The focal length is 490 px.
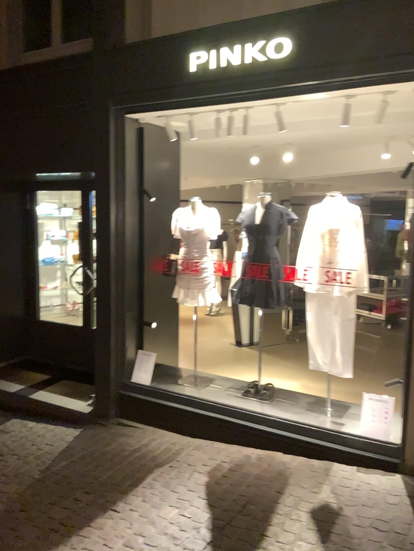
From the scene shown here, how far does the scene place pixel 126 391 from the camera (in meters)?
4.53

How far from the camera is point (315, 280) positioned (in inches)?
150

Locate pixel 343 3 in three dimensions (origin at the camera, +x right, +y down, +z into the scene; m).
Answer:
(0.91, -1.81, 3.23)

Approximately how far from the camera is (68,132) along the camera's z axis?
466 centimetres

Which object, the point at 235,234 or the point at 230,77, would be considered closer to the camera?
the point at 230,77

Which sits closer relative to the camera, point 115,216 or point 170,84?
point 170,84

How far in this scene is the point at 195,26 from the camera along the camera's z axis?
4.14 m

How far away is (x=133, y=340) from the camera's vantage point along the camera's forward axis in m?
4.78

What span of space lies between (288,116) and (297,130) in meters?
0.33

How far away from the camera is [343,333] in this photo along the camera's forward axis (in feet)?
12.8

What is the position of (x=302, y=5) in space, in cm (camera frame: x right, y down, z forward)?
(71, -202, 364)

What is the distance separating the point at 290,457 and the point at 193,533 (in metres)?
1.09

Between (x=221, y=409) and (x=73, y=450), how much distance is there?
47.8 inches

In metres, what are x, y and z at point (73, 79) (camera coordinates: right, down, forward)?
(-1.24, -1.82, 4.53)

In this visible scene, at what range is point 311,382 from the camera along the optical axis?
4.63 m

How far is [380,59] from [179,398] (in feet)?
9.98

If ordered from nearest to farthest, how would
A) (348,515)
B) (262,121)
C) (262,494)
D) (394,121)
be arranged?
(348,515), (262,494), (394,121), (262,121)

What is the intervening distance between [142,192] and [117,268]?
0.81 meters

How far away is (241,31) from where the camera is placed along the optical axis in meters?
3.58

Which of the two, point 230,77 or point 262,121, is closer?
point 230,77

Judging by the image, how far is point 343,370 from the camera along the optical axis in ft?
13.1

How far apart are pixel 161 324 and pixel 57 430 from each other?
1373mm

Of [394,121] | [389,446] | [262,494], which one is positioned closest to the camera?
[262,494]
